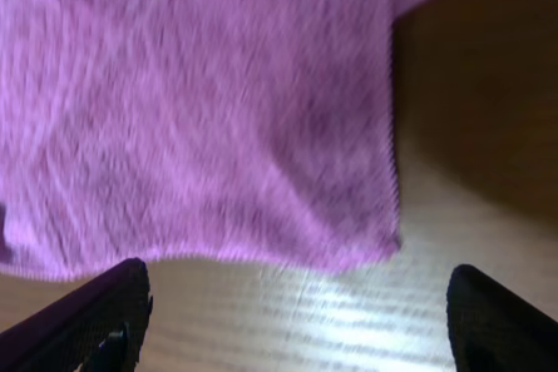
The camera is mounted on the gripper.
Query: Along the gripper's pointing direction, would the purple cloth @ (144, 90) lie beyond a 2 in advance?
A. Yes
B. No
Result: A
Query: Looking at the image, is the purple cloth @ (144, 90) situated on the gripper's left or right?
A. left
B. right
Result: A
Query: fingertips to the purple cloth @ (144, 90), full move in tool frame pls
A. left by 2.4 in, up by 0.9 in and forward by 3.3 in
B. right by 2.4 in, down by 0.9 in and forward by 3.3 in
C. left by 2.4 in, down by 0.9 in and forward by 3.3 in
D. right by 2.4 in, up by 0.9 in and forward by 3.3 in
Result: A
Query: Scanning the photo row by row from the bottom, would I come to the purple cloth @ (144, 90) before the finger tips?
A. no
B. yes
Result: A
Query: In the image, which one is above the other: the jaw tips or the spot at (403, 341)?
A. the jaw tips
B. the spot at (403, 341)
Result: A
